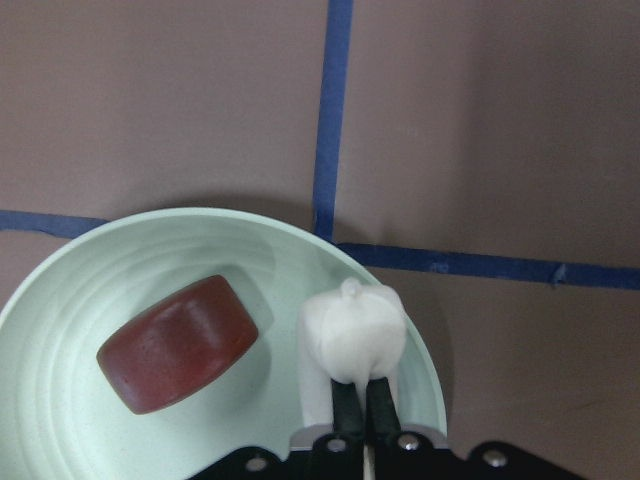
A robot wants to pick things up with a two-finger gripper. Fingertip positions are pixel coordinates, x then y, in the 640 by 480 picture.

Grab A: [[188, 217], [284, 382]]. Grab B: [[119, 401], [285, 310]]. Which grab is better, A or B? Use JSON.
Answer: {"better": "B", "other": "blocked"}

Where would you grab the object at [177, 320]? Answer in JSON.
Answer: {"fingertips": [[141, 276], [222, 385]]}

